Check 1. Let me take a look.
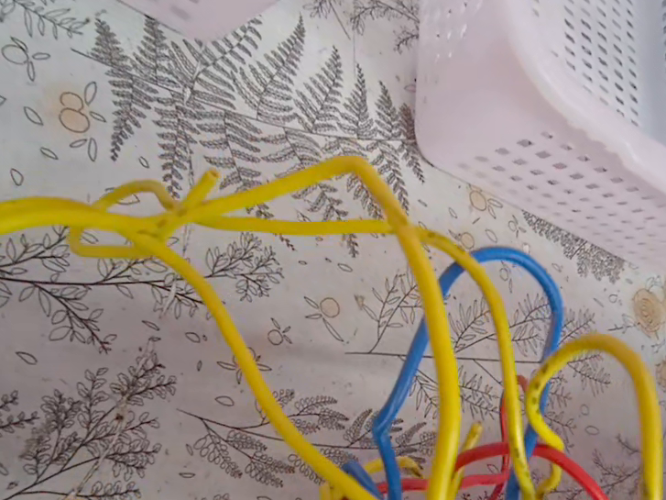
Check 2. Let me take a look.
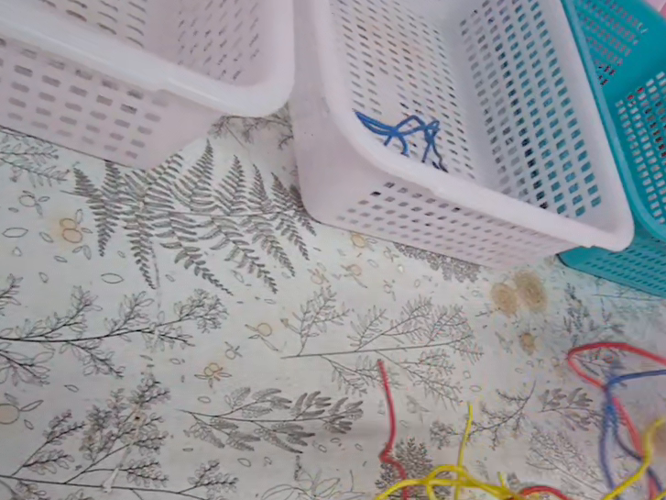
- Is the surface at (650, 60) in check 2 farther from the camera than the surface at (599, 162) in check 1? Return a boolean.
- true
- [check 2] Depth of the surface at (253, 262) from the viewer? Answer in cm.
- 38.9 cm
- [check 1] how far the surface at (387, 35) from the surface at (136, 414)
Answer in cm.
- 20.6 cm
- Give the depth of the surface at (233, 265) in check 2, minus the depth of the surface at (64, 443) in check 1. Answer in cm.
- 18.5 cm
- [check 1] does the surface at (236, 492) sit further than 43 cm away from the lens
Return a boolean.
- false
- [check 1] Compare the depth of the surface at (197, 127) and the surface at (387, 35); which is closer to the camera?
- the surface at (197, 127)
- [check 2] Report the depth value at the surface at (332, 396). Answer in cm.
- 36.6 cm
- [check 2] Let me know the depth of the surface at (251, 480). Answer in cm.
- 31.5 cm
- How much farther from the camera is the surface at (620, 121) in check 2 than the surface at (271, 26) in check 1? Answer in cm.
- 48.9 cm
